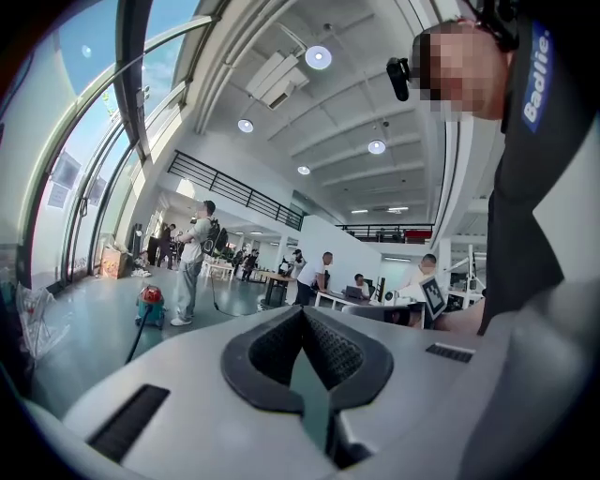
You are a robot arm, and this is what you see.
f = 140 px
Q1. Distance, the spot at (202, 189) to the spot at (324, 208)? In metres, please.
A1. Estimated: 6.995 metres.

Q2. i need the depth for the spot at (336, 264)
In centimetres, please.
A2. Around 535.7 centimetres.

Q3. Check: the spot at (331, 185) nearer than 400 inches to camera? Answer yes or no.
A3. yes

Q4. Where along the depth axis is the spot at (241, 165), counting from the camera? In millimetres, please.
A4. I'd say 5211 millimetres.

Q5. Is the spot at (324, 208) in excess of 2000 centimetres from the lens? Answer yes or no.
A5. no

